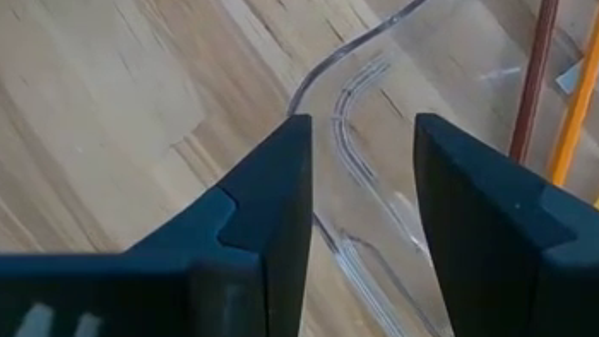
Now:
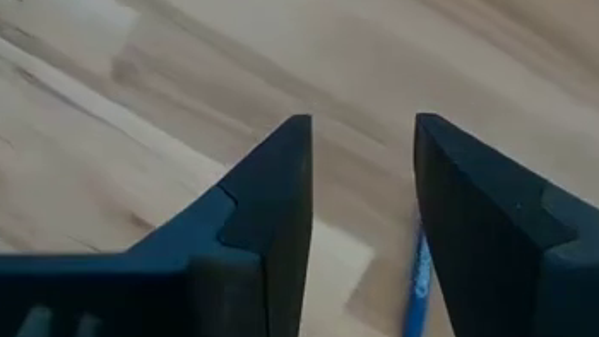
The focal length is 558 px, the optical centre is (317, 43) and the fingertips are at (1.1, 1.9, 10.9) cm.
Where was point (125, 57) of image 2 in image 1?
out of view
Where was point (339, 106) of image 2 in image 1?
[95, 228]
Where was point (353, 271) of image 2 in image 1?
out of view
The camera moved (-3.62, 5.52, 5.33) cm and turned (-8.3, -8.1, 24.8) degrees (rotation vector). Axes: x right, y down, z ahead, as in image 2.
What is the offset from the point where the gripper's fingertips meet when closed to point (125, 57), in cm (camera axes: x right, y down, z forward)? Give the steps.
Same point in image 1: out of view, so can't triangulate
Depth by eye ~ 25.7 cm
Right of the camera = (x - centre x) * depth / focal length = (125 - 317) * 25.7 / 558 = -8.8 cm
Down from the camera = (y - centre y) * depth / focal length = (57 - 43) * 25.7 / 558 = 0.6 cm
From the fingertips = (right, down, depth) - fingertips = (-8.8, 0.6, 25.7) - (1.1, 1.9, 10.9) = (-9.9, -1.3, 14.8) cm
Would closing now pinch that exact spot? no
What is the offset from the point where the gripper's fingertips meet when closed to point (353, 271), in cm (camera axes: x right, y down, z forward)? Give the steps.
Same point in image 1: out of view, so can't triangulate
Depth by eye ~ 24.7 cm
Right of the camera = (x - centre x) * depth / focal length = (353 - 317) * 24.7 / 558 = 1.6 cm
Down from the camera = (y - centre y) * depth / focal length = (271 - 43) * 24.7 / 558 = 10.1 cm
From the fingertips = (right, down, depth) - fingertips = (1.6, 10.1, 24.7) - (1.1, 1.9, 10.9) = (0.5, 8.2, 13.8) cm
Would closing now pinch that exact spot? no
